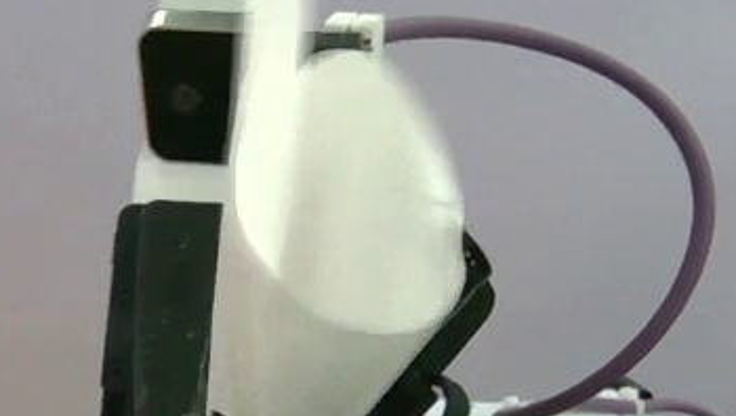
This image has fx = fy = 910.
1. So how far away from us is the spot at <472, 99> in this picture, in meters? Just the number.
0.795
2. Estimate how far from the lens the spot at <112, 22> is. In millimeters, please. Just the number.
787
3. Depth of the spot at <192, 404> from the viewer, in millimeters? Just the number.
205
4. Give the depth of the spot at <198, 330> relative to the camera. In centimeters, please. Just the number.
21.4
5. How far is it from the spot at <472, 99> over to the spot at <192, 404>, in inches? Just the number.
24.3
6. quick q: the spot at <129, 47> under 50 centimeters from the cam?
no
